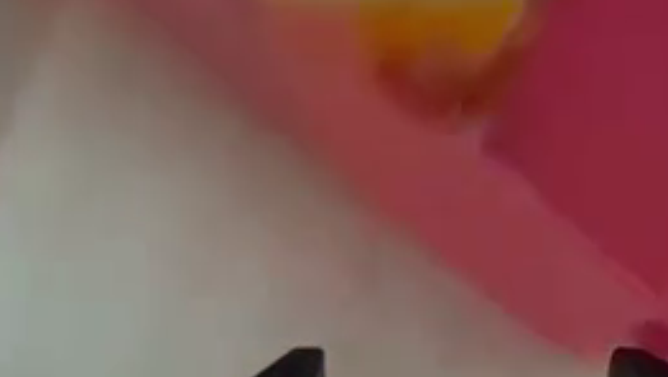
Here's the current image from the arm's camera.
Operator: Estimate the distance that separates the spot at pixel [174, 347] and the spot at pixel [44, 210]. (Unit: cm)
Robot: 3.6
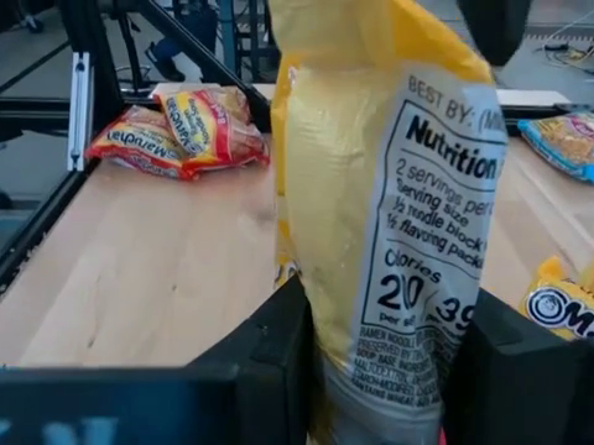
Operator: Estimate the distance that separates the spot at pixel [298, 125] and the spot at pixel [93, 354]. (Unit: cm)
Robot: 29.3
